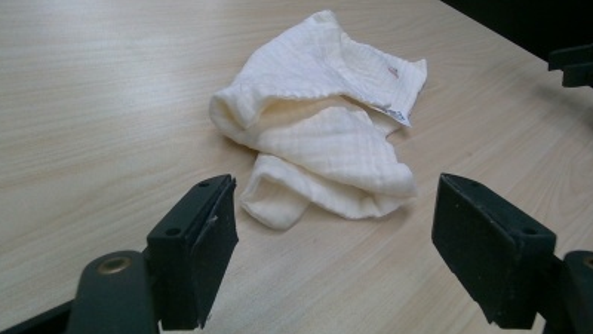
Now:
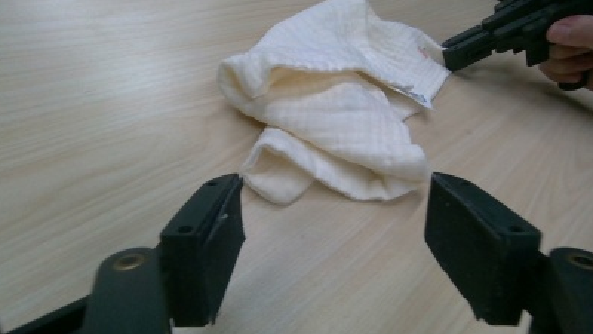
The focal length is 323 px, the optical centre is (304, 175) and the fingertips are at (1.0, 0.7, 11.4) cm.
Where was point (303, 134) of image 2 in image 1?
[296, 159]
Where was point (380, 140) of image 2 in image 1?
[369, 161]
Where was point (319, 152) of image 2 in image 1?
[312, 175]
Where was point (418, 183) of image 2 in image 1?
[407, 198]
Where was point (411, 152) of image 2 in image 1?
[399, 170]
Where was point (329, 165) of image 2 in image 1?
[323, 188]
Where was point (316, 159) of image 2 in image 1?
[311, 183]
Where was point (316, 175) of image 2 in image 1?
[312, 199]
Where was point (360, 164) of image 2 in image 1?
[353, 184]
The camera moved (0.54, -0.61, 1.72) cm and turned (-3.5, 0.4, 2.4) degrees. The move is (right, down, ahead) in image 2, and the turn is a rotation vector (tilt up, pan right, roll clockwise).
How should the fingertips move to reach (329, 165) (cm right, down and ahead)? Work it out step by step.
In image 1: (323, 188)
Lens distortion: small
Without the rotation = (323, 188) rotated by (3.5, -0.4, -2.4) degrees = (321, 168)
Disparity in x = 321 − 329 = -8 px, too small to triangulate
Estimated depth ≈ 18.3 cm
Right of the camera = (x − centre x) × depth ÷ focal length = (329 − 304) × 18.3 ÷ 323 = 1.4 cm
Down from the camera = (y − centre y) × depth ÷ focal length = (165 − 175) × 18.3 ÷ 323 = -0.6 cm
Offset = (right, down, depth) − fingertips = (1.4, -0.6, 18.3) − (1.0, 0.7, 11.4) = (0.4, -1.3, 6.9) cm
Between the fingers? no
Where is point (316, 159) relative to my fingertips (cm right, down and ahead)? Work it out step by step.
In image 1: (311, 183)
Lens distortion: small
Without the rotation = (311, 183) rotated by (3.5, -0.4, -2.4) degrees = (309, 163)
Disparity in x = 309 − 316 = -7 px, too small to triangulate
Estimated depth ≈ 17.9 cm
Right of the camera = (x − centre x) × depth ÷ focal length = (316 − 304) × 17.9 ÷ 323 = 0.7 cm
Down from the camera = (y − centre y) × depth ÷ focal length = (159 − 175) × 17.9 ÷ 323 = -0.9 cm
Offset = (right, down, depth) − fingertips = (0.7, -0.9, 17.9) − (1.0, 0.7, 11.4) = (-0.3, -1.6, 6.5) cm
Between the fingers? no
